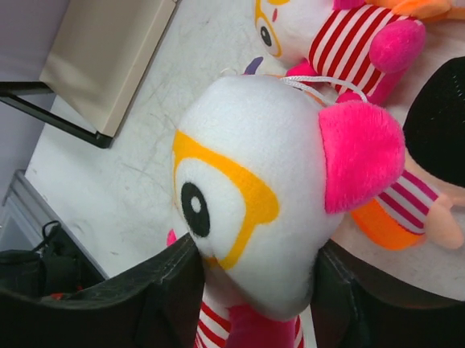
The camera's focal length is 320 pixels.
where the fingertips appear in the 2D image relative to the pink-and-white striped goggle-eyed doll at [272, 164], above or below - below
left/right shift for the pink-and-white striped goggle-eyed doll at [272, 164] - 0.3 inches to the right
